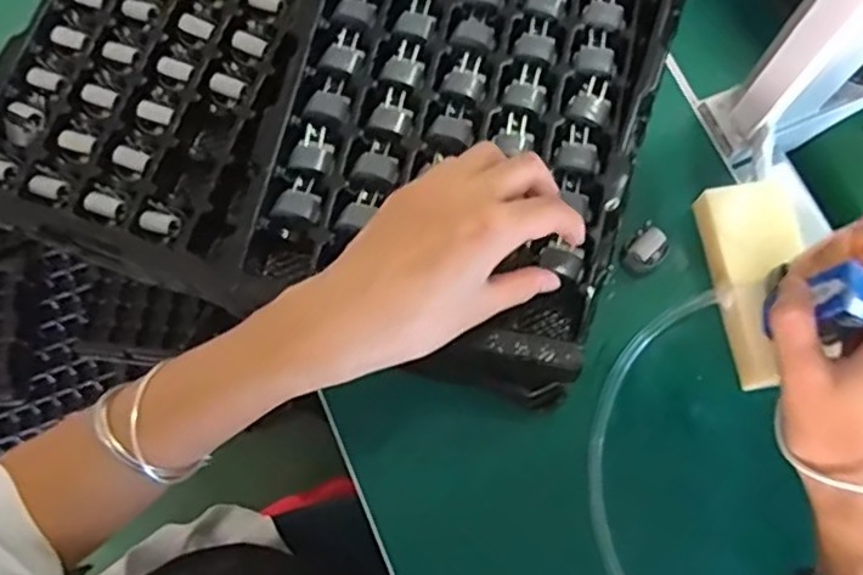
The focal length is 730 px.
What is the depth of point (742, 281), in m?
0.42
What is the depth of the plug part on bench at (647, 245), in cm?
44.1
